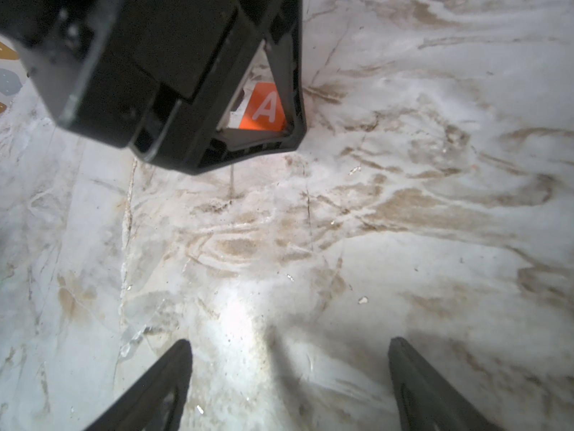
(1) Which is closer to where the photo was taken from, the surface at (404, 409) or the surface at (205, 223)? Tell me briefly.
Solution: The surface at (404, 409), I think.
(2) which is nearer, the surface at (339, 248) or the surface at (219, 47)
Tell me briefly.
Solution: Looks like the surface at (219, 47).
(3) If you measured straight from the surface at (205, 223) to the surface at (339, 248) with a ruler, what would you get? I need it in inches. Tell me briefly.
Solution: Roughly 3.4 in.
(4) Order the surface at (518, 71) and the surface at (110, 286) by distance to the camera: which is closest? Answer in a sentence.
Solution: That's the surface at (518, 71).
